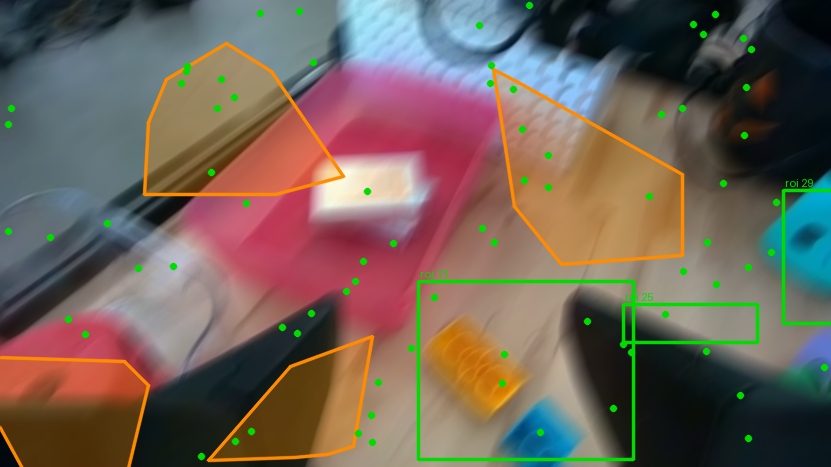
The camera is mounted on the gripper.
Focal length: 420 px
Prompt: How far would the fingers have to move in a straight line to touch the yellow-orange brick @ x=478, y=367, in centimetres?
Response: 20.0

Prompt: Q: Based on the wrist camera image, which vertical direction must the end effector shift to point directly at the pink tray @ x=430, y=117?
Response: up

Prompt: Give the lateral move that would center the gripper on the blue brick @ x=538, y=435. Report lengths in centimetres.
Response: 6.2 to the right

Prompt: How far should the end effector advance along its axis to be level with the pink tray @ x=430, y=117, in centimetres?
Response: 37.9

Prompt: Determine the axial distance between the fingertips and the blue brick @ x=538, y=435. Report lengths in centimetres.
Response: 10.2

